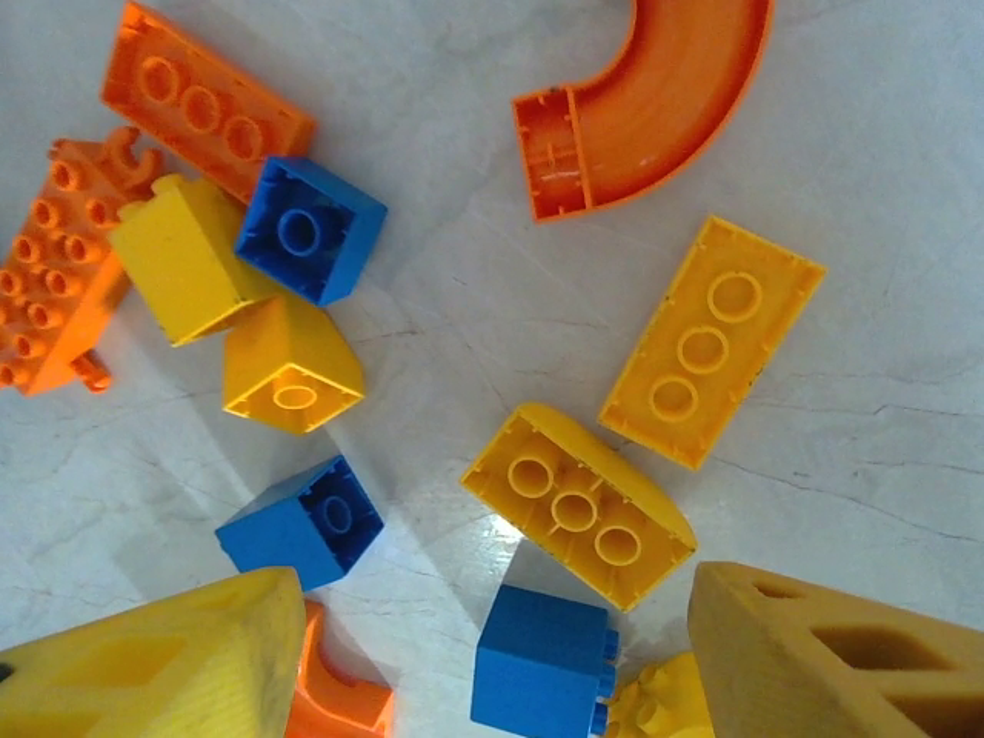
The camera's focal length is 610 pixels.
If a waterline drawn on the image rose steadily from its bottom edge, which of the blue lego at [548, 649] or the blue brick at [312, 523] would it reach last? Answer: the blue brick
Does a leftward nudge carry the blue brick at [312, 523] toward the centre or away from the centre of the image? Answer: away from the centre
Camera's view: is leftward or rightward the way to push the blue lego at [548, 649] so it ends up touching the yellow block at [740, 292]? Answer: rightward
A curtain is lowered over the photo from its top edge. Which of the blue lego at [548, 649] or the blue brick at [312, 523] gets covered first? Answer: the blue brick
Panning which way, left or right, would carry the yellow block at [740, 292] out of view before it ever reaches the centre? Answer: left
